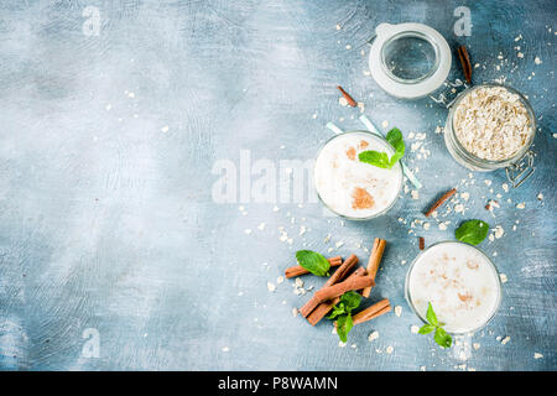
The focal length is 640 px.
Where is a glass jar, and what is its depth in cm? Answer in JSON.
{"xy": [482, 165], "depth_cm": 59.1}
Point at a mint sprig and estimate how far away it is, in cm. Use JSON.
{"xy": [345, 313], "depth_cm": 60.9}
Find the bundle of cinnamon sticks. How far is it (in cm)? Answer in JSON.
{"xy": [345, 285], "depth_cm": 60.0}
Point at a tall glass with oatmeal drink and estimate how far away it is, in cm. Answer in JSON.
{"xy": [454, 286], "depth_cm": 59.0}
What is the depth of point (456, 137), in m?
0.59
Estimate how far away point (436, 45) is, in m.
0.60
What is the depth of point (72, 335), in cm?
62.7
